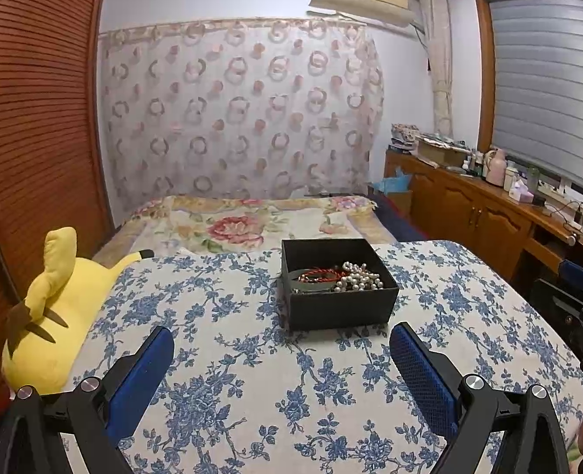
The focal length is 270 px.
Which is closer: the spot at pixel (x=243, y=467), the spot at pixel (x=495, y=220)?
Should be the spot at pixel (x=243, y=467).

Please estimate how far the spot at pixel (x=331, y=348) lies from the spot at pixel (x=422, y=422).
They're about 13.2 cm apart.

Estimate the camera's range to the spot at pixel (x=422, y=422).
It's about 18.6 cm away.

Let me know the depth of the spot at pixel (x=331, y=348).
Its depth is about 27.8 cm.

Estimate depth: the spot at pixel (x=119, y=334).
Somewhere near 26.9 cm.

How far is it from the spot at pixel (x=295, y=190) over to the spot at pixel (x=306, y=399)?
I'd say 211.8 cm.

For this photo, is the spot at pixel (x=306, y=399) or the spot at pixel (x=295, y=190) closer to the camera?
Looks like the spot at pixel (x=306, y=399).

